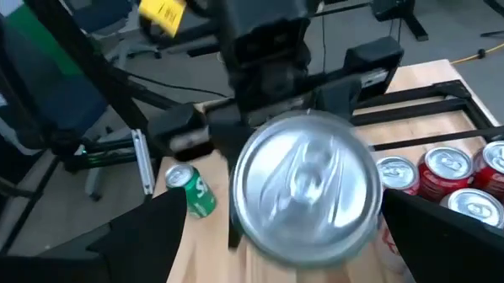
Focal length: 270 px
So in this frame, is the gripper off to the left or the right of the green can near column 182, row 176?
Right.
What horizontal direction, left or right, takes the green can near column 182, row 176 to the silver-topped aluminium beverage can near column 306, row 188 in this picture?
Right.
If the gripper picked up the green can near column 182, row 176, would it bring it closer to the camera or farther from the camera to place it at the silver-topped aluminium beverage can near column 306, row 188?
Closer.
